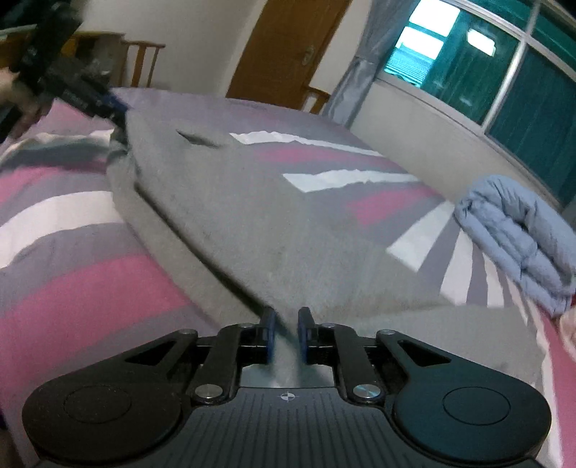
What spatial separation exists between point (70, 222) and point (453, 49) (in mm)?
2043

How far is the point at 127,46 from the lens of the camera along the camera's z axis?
113.5cm

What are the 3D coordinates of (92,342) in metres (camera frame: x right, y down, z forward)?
(-0.128, 0.060, 0.133)

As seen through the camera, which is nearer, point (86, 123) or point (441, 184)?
point (86, 123)

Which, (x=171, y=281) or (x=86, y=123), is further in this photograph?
(x=86, y=123)

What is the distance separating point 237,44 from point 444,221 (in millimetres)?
2241

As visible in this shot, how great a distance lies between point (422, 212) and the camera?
644 mm

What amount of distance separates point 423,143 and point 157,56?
6.452 feet

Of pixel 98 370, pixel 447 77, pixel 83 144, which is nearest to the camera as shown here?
pixel 98 370

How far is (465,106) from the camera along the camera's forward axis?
124.8 centimetres

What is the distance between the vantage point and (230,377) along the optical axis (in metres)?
0.06

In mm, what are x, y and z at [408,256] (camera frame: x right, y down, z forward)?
(191, 11, 403)

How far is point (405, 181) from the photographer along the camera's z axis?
86.6cm

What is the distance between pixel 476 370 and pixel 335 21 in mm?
2154

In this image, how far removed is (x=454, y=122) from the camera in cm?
129.6

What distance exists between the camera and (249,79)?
1.91 meters

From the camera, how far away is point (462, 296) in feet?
1.24

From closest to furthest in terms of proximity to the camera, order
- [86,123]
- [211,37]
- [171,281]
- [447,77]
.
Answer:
[171,281] → [86,123] → [447,77] → [211,37]

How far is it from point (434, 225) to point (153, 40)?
207.2 cm

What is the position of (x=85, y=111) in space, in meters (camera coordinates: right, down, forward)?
(-0.266, -0.180, 0.240)

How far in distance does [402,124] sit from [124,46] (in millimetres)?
1908

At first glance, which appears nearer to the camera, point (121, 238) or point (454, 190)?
point (121, 238)

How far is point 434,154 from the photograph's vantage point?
1.43m
